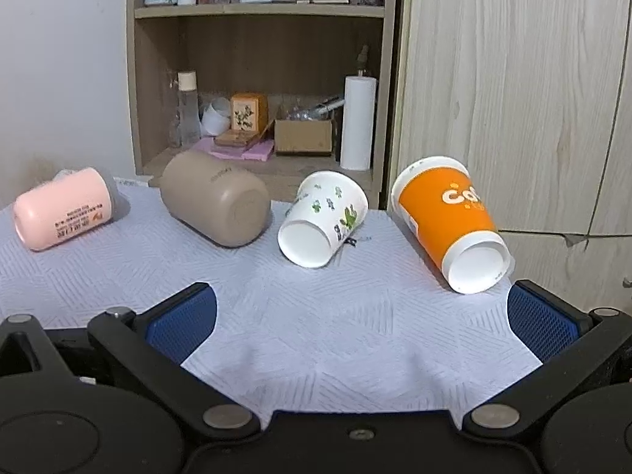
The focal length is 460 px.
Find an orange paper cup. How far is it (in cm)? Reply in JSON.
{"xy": [434, 196], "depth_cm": 42.4}
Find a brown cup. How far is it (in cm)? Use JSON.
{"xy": [215, 196], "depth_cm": 40.0}
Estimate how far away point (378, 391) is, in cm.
27.4
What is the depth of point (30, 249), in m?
0.372
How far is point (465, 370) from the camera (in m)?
0.297
